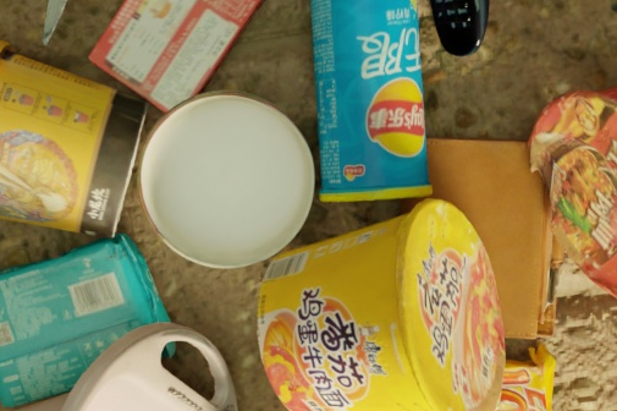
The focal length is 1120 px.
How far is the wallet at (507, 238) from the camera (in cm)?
73.9
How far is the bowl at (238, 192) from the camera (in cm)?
73.6
